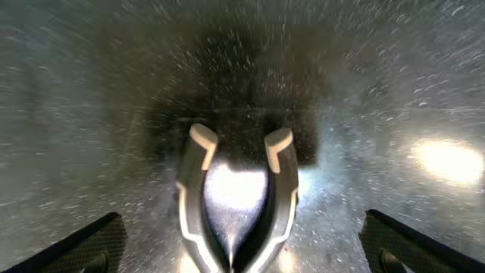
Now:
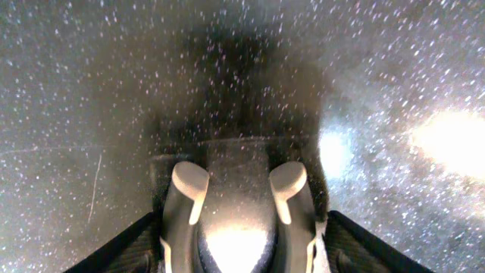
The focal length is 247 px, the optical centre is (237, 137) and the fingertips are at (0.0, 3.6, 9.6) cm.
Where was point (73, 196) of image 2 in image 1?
[109, 147]
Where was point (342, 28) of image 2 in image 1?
[328, 30]
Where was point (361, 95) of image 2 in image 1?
[340, 81]
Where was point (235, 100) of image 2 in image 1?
[245, 78]
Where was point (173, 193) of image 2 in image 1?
[190, 147]
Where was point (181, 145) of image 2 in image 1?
[201, 110]
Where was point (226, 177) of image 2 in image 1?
[234, 139]
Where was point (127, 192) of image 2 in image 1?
[153, 146]
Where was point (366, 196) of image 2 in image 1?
[341, 163]
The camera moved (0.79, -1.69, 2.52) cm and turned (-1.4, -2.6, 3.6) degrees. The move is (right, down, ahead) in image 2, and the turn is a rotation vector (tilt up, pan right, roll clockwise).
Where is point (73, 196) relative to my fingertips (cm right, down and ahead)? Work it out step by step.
Same point in image 1: (109, 147)
Lens distortion: small
With the camera's turn undone = (109, 147) rotated by (1.4, 2.6, -3.6) degrees = (124, 148)
Parallax in x = 124 - 73 = 51 px
Pixels from centre = 124 - 237 = -113 px
Depth = (focal length * move right - pixels from centre * move ahead) / parallax = (247 * 0.79 - (-113) * 2.52) / 51 = (195.13 - (-284.76)) / 51 = 479.89 / 51 = 9.4 cm
Right of the camera = (x - centre x) * depth / focal length = (73 - 237) * 9.4 / 247 = -6.2 cm
Down from the camera = (y - centre y) * depth / focal length = (196 - 137) * 9.4 / 247 = 2.2 cm
Offset = (right, down, depth) - fingertips = (-6.2, 2.2, 9.4) - (0.0, 3.6, 9.6) = (-6.2, -1.4, -0.2) cm
Is that point where the fingertips would close? no
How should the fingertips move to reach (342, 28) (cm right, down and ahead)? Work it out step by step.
Same point in image 1: (328, 30)
Lens distortion: small, but the point shifts too little to triangulate reliably
Depth: about 7.7 cm
Right of the camera = (x - centre x) * depth / focal length = (342 - 237) * 7.7 / 247 = 3.3 cm
Down from the camera = (y - centre y) * depth / focal length = (28 - 137) * 7.7 / 247 = -3.4 cm
Offset = (right, down, depth) - fingertips = (3.3, -3.4, 7.7) - (0.0, 3.6, 9.6) = (3.3, -7.0, -1.9) cm
Is that point where the fingertips would close? no
